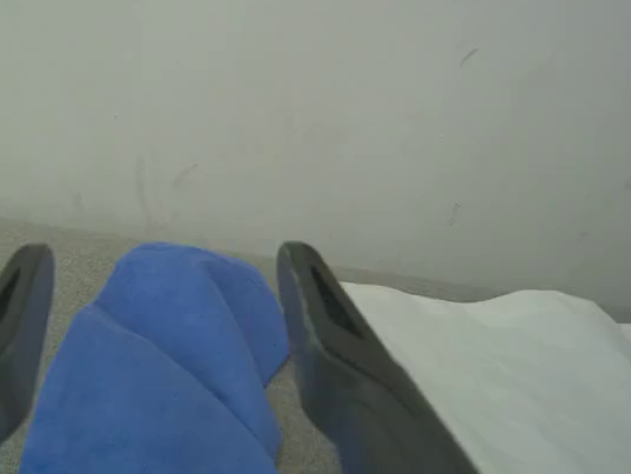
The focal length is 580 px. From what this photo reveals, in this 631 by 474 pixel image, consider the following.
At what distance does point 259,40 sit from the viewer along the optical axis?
0.414m

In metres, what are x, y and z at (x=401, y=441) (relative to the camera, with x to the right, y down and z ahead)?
(0.009, 0.022, 0.070)

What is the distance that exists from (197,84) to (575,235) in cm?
32.4

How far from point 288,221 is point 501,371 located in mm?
256

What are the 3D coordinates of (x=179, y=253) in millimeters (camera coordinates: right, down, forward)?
(-68, 9, 288)

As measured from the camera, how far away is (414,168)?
0.478 m

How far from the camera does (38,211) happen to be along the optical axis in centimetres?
47.9

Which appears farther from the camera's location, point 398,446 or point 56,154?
point 56,154

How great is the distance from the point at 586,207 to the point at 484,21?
17.6 centimetres

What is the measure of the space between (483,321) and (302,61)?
0.737 feet

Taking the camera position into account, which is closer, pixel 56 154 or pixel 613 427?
pixel 613 427

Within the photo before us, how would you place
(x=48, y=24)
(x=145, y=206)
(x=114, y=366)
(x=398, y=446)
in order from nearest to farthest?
(x=398, y=446)
(x=114, y=366)
(x=48, y=24)
(x=145, y=206)

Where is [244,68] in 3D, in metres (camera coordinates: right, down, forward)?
(-0.052, -0.125, 0.424)

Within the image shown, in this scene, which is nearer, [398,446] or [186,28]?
[398,446]

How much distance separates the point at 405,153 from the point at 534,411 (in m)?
0.256

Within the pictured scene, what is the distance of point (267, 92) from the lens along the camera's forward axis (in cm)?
43.5

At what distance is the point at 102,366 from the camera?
0.212m

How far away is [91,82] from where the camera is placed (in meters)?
0.420

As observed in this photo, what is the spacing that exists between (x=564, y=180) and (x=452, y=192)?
0.082 meters

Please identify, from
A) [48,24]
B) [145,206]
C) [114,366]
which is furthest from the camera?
[145,206]

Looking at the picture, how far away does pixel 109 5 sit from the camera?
39.0 cm

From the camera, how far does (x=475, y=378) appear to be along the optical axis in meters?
0.268

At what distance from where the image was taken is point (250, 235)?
0.502 metres
